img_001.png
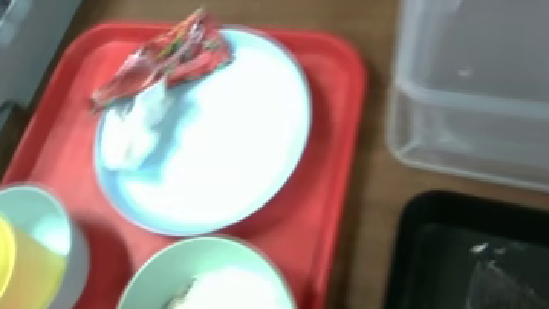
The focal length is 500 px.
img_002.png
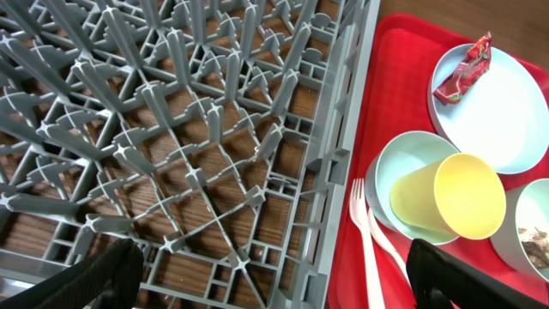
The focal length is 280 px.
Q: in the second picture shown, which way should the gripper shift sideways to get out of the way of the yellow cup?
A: left
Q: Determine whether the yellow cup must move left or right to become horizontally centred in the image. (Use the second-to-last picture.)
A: right
